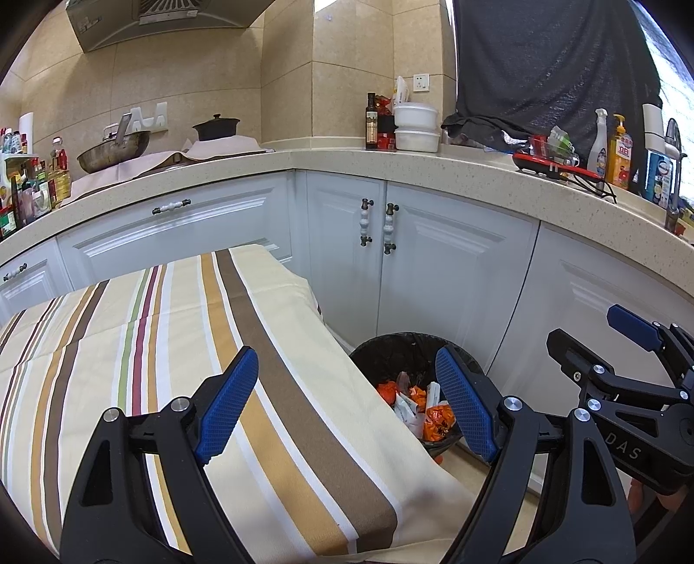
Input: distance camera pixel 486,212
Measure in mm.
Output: ~414 millimetres
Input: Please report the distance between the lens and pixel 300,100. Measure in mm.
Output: ~868 millimetres
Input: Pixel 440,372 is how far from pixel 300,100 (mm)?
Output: ~1092 millimetres
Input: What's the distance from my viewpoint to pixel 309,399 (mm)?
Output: ~214 millimetres
